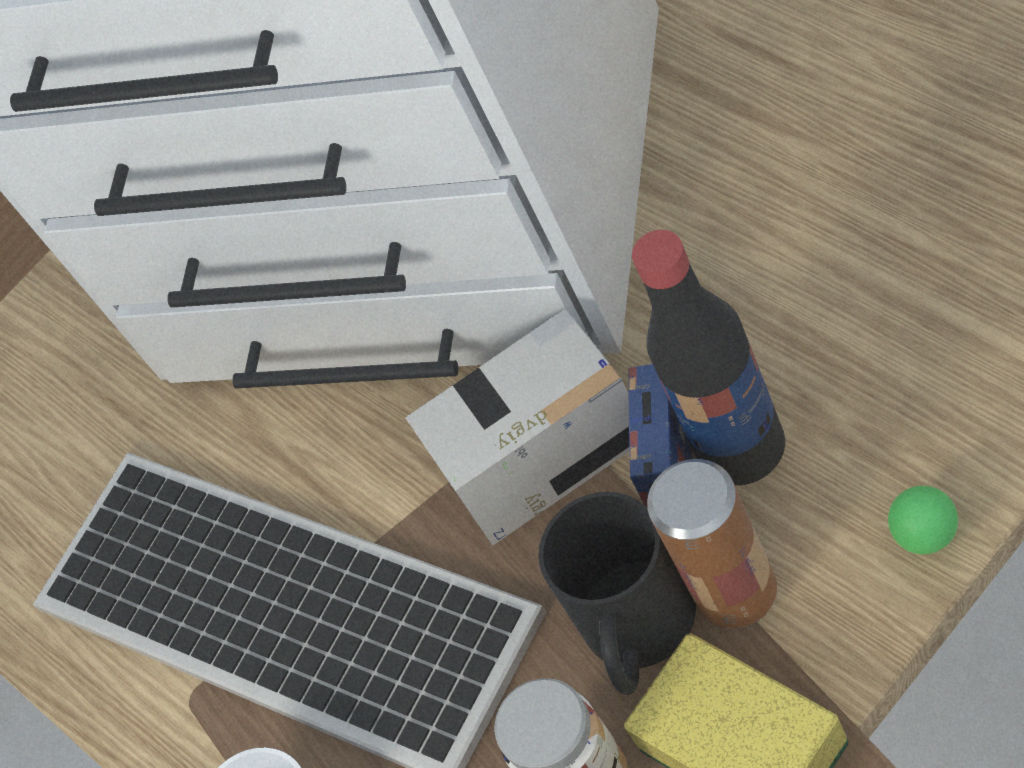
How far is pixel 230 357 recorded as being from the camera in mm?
1501

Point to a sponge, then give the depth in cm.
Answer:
(730,716), 124.2 cm

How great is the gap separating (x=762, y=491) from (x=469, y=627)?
0.211 meters

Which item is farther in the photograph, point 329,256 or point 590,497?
point 329,256

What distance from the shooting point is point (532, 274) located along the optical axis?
1359 mm

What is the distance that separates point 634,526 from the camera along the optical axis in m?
1.310

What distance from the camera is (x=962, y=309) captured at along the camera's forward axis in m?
1.388

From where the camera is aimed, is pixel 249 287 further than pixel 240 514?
No

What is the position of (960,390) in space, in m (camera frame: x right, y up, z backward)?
(0.292, -0.004, -1.357)

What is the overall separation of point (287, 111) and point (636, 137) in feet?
1.195

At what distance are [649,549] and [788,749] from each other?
0.571ft

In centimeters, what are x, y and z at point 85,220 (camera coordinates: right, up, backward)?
(-28.3, 10.8, -138.0)

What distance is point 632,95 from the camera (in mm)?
1519

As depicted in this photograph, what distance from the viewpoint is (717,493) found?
3.986 ft

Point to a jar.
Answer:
(553, 729)

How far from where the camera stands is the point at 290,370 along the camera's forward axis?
4.764 ft

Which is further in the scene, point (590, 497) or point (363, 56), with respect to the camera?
point (590, 497)

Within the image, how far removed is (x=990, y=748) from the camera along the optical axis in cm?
209.1

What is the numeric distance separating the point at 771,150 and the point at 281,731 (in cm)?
53.9
